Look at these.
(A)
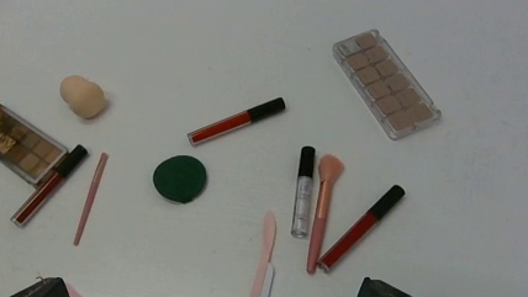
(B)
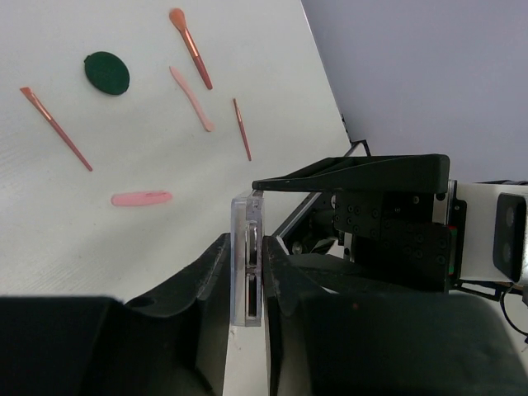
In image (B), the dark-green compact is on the left.
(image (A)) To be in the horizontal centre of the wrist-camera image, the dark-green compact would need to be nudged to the right.
